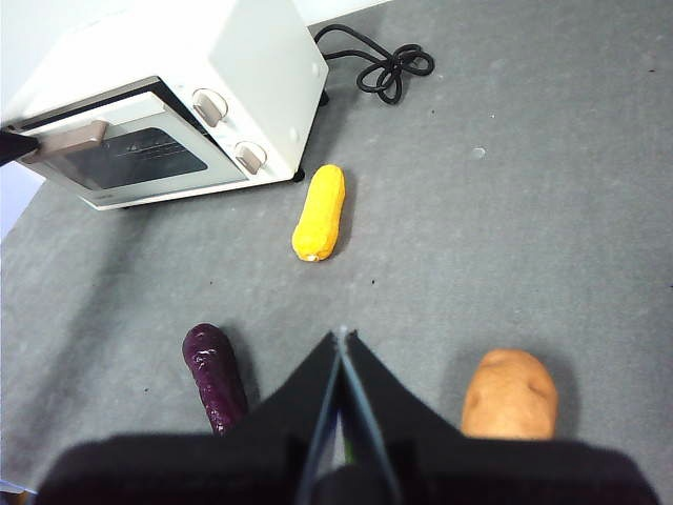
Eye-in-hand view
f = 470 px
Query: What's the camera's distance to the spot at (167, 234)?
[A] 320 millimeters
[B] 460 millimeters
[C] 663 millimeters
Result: [C]
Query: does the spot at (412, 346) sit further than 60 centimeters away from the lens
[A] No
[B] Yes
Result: [A]
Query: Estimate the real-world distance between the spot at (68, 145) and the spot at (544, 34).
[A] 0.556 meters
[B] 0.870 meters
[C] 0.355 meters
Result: [A]
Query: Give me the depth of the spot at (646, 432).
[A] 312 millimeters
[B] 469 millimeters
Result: [A]
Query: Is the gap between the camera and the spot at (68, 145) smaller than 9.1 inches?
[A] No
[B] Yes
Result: [A]
